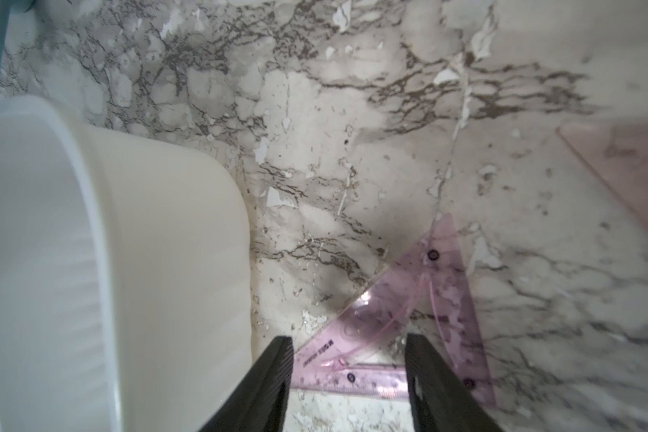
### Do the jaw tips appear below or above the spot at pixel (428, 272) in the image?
In the image, the jaw tips are below the spot at pixel (428, 272).

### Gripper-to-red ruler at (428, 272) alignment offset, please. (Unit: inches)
Centering the claw on the red ruler at (428, 272) means moving it 1.3 inches right and 1.1 inches up.

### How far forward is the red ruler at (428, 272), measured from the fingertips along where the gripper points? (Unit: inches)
Depth-wise, along the approach, the red ruler at (428, 272) lies in front of the fingers by 0.5 inches.

